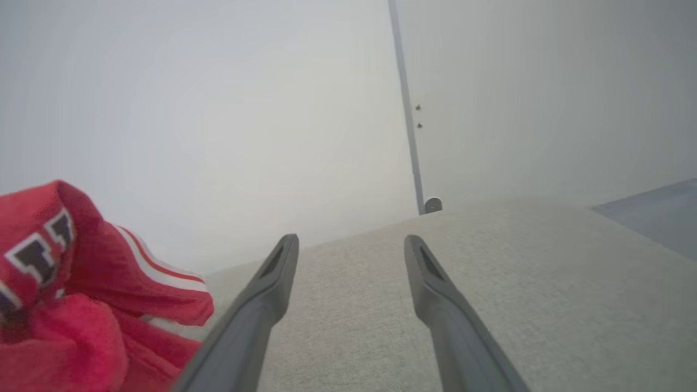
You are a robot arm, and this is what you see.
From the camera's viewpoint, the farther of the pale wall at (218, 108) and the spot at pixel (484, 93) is the spot at pixel (484, 93).
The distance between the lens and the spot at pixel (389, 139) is 21.2 inches.
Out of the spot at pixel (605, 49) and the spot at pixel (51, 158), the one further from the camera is the spot at pixel (605, 49).
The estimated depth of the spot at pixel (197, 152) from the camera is 20.0 inches.
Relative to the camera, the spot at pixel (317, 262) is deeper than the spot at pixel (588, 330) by 6.4 inches.
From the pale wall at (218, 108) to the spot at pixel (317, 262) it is 13.2 inches.
